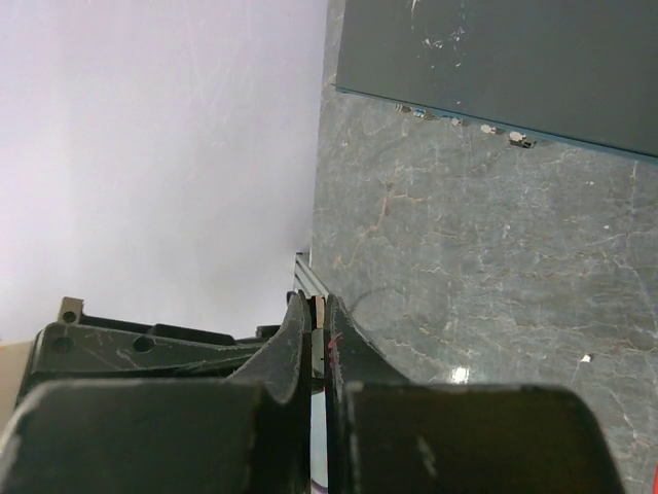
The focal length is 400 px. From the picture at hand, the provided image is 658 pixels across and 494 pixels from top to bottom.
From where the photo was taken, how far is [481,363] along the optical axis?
302mm

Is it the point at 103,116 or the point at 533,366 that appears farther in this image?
the point at 103,116

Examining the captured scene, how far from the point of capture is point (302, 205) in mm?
794

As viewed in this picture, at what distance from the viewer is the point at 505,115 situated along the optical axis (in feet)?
0.722

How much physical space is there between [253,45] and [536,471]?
75.7cm

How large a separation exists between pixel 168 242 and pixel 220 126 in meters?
0.233

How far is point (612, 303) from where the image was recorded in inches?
8.15

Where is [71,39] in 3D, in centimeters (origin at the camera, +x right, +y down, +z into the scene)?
(-38.9, -31.7, 60.5)

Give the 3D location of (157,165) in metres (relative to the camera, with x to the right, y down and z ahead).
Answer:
(-0.294, -0.144, 0.695)

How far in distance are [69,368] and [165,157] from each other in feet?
1.931

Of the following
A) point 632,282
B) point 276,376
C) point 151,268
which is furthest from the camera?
point 151,268

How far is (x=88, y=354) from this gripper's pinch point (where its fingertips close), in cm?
11.0

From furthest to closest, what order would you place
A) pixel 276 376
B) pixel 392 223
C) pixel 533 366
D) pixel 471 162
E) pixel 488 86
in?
pixel 392 223
pixel 471 162
pixel 533 366
pixel 488 86
pixel 276 376

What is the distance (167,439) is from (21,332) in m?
0.878

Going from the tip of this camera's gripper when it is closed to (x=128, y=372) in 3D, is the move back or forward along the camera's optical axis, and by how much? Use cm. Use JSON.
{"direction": "forward", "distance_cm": 2.8}

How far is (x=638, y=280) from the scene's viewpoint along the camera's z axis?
7.65 inches

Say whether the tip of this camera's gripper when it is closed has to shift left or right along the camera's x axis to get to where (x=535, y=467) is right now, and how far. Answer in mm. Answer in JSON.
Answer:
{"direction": "right", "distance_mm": 18}

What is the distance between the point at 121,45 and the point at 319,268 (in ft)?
1.551

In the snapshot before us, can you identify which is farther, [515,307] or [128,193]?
[128,193]

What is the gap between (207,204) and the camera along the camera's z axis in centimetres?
74.1

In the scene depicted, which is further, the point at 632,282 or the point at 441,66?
the point at 441,66

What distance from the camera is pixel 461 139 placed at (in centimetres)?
32.3

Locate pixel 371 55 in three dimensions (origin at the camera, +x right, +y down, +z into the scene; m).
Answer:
(0.043, -0.183, 0.381)

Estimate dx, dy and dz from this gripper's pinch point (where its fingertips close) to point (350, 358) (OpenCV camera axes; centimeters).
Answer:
(0.7, 0.3, -6.2)

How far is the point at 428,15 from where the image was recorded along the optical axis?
0.290 meters

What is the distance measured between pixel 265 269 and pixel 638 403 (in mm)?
679

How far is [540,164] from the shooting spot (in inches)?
9.81
